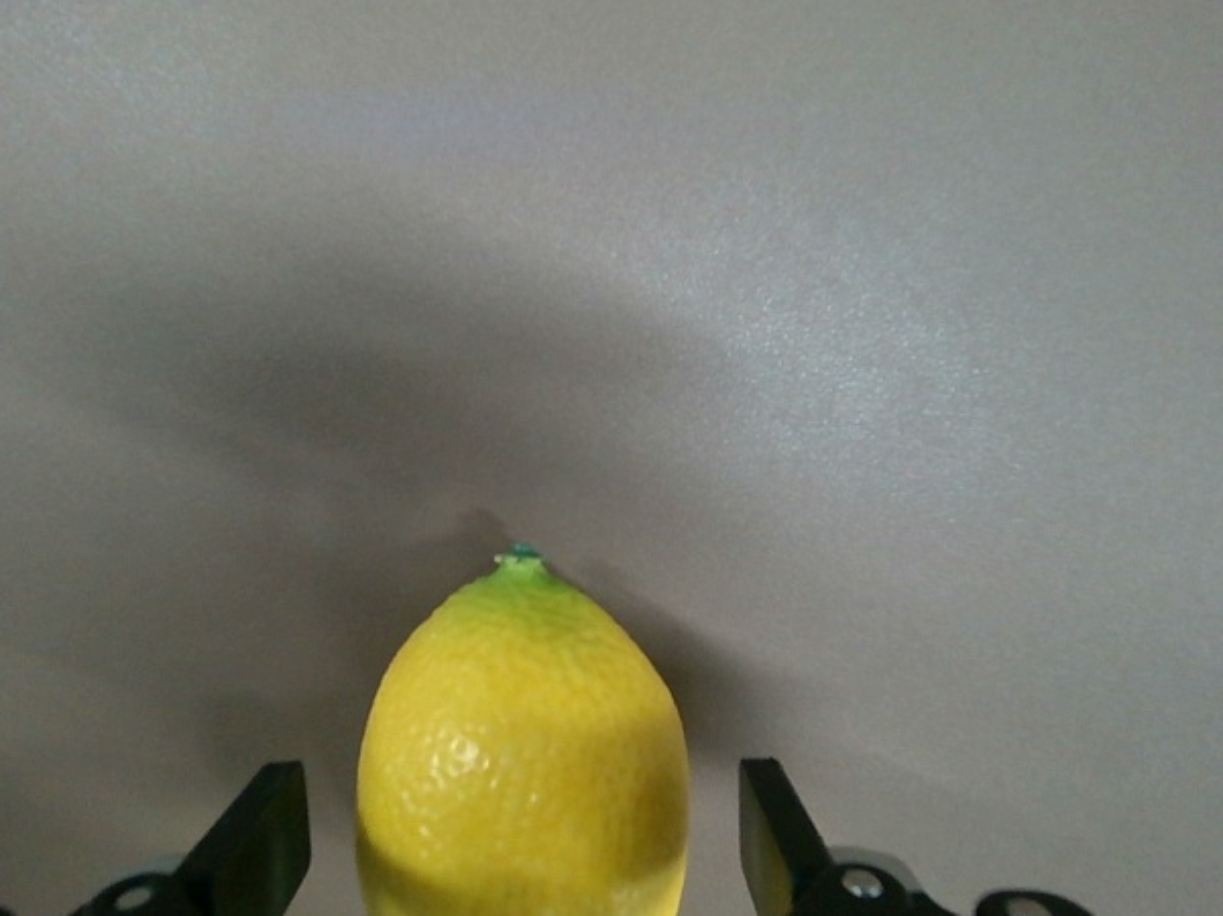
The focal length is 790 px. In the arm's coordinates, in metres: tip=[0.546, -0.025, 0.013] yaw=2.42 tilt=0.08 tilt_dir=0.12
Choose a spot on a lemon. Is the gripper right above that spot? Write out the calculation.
Lemon: pixel (526, 782)
Going straight down, the gripper lands at: (525, 776)
Offset right in the image ≈ 0.005 m
Offset up in the image ≈ 0.022 m
Image right, in the arm's axes = (cos(yaw), sin(yaw)) = (cos(2.42), sin(2.42)) = (-0.751, 0.661)
Image up, in the arm's axes = (-sin(yaw), cos(yaw)) = (-0.661, -0.751)
Move = offset right · image right + offset up · image up = 0.005 · (-0.751, 0.661) + 0.022 · (-0.661, -0.751) = (-0.018, -0.013) m
Target = tip + move = (0.546, -0.025) + (-0.018, -0.013) = (0.528, -0.038) m
Length of the move = √((-0.018)² + (-0.013)²) = 0.022 m
Lined up (within 0.02 m)? 0.022 ≥ 0.02, so no
